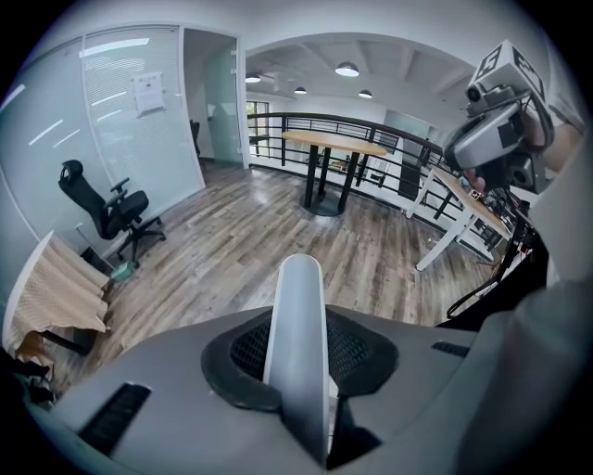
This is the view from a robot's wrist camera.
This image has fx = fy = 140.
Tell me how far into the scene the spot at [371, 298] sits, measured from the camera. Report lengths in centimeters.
86.5
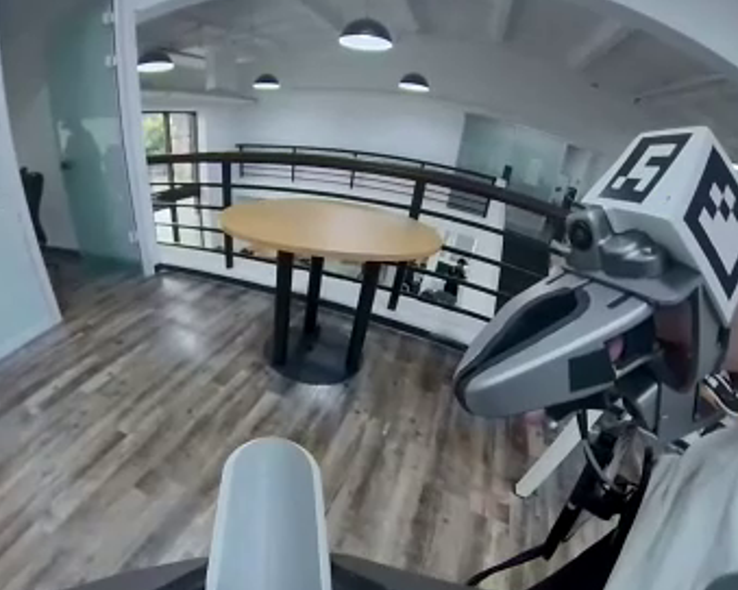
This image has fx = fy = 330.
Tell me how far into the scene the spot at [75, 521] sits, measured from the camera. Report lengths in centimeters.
62.1
